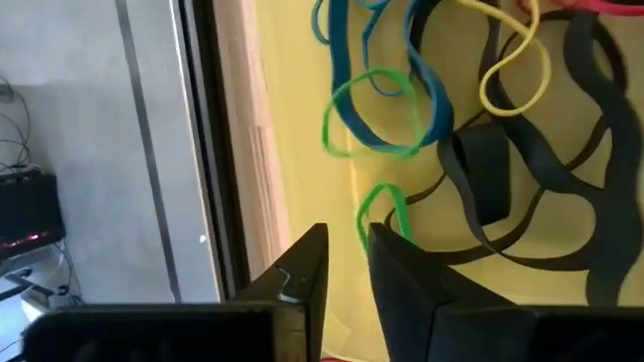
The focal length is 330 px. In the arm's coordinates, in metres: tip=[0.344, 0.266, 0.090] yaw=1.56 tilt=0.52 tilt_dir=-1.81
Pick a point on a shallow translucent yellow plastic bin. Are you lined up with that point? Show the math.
Shallow translucent yellow plastic bin: pixel (329, 182)
Going straight down, the gripper lands at: (419, 185)
Offset right in the picture ~ -0.054 m
Offset up in the picture ~ -0.003 m
Picture right, in the arm's axes = (cos(yaw), sin(yaw)) = (cos(1.56), sin(1.56)) = (0.011, 1.000)
Picture up, in the arm's axes = (-sin(yaw), cos(yaw)) = (-1.000, 0.011)
Move = offset right * picture right + offset up * picture up = -0.054 * (0.011, 1.000) + (-0.003) * (-1.000, 0.011) = (0.002, -0.054) m
Target = tip + move = (0.344, 0.266) + (0.002, -0.054) = (0.346, 0.212) m
Length of the move = sqrt(0.002**2 + (-0.054)**2) = 0.054 m
Lined up (within 0.02 m)? 0.054 >= 0.02, so no
